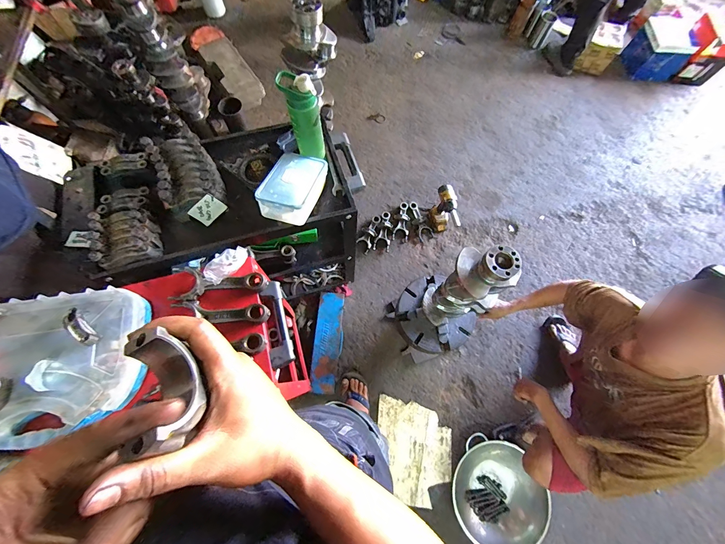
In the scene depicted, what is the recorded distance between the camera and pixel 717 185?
164.6 cm

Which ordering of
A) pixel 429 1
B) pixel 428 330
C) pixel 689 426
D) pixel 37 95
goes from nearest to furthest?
pixel 689 426 < pixel 428 330 < pixel 37 95 < pixel 429 1

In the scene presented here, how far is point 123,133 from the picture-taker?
1.327 m

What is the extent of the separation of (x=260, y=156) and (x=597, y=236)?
163.2 centimetres

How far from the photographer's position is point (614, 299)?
89.3 cm

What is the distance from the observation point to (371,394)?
1.270 metres

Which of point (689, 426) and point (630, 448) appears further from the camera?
point (630, 448)

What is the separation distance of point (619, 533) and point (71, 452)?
1.761 meters

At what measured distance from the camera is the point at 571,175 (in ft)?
5.481

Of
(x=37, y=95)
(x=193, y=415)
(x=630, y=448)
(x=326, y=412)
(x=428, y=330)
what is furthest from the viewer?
(x=37, y=95)

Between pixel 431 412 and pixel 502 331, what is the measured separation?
1.585 feet

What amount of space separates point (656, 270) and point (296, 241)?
1715 mm

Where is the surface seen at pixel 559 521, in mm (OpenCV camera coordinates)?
(748, 948, 1166)

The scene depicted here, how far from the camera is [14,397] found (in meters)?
0.549

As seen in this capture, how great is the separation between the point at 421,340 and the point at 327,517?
96.4 cm

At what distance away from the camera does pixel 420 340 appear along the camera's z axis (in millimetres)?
1159

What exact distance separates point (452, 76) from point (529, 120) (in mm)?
533

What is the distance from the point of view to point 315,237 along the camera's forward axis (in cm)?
107.9

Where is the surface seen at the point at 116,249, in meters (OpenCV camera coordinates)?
(-0.550, -0.051, 0.688)

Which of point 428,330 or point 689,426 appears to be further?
point 428,330

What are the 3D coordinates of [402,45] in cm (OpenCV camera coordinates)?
(25.5, -145.8, 197.9)

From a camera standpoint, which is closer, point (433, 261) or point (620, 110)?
point (433, 261)

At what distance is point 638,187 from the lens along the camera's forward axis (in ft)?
5.387
